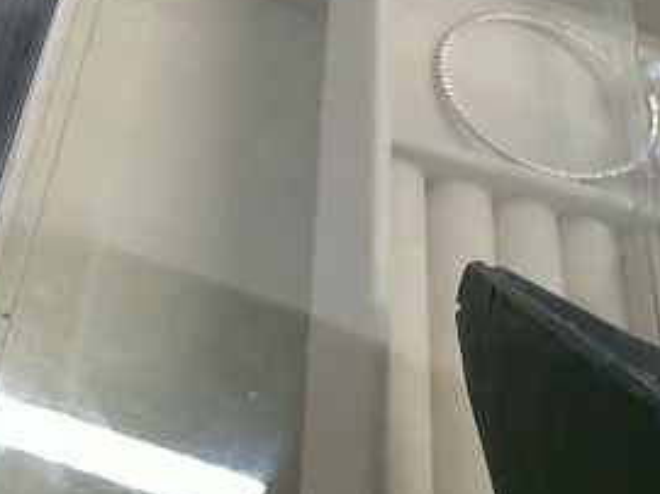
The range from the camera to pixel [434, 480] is 0.173 metres.
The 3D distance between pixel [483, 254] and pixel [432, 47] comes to 0.058 metres.
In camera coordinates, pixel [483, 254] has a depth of 0.205 metres.
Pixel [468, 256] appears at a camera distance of 0.203 metres.
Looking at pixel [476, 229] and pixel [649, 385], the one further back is pixel [476, 229].
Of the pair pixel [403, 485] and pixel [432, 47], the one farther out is pixel [432, 47].
